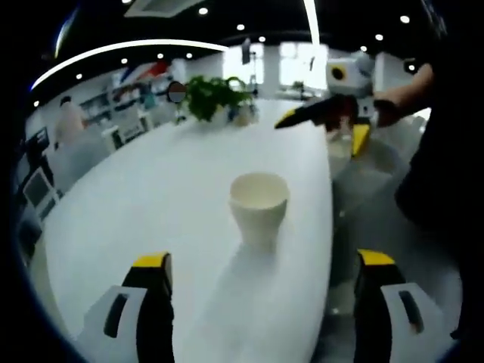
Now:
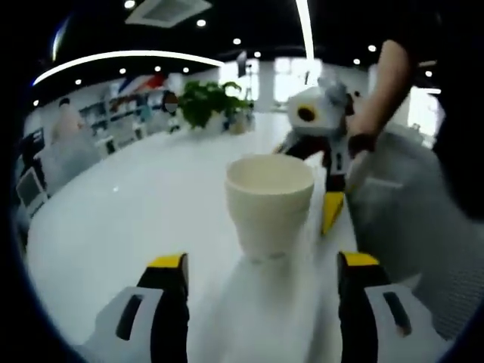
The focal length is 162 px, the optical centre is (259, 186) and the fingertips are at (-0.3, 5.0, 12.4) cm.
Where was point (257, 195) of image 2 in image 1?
[249, 209]
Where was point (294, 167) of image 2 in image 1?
[276, 184]
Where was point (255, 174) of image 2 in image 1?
[250, 190]
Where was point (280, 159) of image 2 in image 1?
[268, 176]
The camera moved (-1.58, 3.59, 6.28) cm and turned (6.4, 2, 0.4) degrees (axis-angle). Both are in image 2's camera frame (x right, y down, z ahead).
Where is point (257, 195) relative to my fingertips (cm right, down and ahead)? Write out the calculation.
In image 1: (249, 209)
Lens distortion: small
With the camera's turn undone = (249, 209) rotated by (-6.4, -2, -0.4) degrees = (243, 228)
Parallax in y = 228 - 195 = 33 px
Pixels from centre = 228 - 186 = 42 px
Depth = (focal length × move down - pixels from centre × move ahead) / parallax = (162 × 3.59 - 42 × 6.28) / 33 = (581.58 - 263.76) / 33 = 317.82 / 33 = 9.6 cm
Right of the camera = (x - centre x) × depth / focal length = (257 - 259) × 9.6 / 162 = -0.1 cm
Down from the camera = (y - centre y) × depth / focal length = (195 - 186) × 9.6 / 162 = 0.5 cm
Offset = (right, down, depth) - fingertips = (-0.1, 0.5, 9.6) - (-0.3, 5.0, 12.4) = (0.2, -4.5, -2.8) cm
If I closed now, would that point be between the fingertips? no
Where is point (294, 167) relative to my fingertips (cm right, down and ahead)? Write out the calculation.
In image 1: (276, 184)
Lens distortion: small
With the camera's turn undone = (276, 184) rotated by (-6.4, -2, -0.4) degrees = (270, 202)
Parallax in y = 202 - 167 = 35 px
Pixels from centre = 202 - 186 = 16 px
Depth = (focal length × move down - pixels from centre × move ahead) / parallax = (162 × 3.59 - 16 × 6.28) / 35 = (581.58 - 100.48) / 35 = 481.1 / 35 = 13.7 cm
Right of the camera = (x - centre x) × depth / focal length = (294 - 259) × 13.7 / 162 = 3.0 cm
Down from the camera = (y - centre y) × depth / focal length = (167 - 186) × 13.7 / 162 = -1.6 cm
Offset = (right, down, depth) - fingertips = (3.0, -1.6, 13.7) - (-0.3, 5.0, 12.4) = (3.3, -6.6, 1.3) cm
If I closed now, would that point be between the fingertips? no
